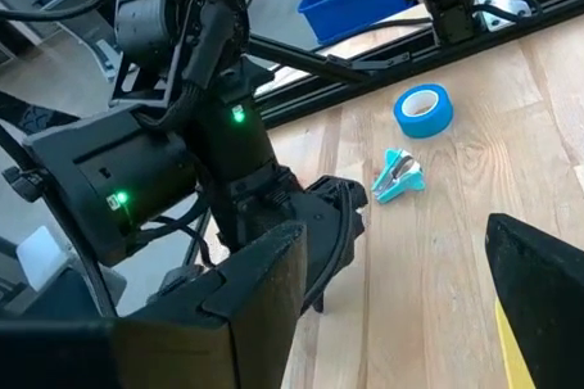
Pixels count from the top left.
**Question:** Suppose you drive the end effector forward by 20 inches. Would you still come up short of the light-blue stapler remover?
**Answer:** no

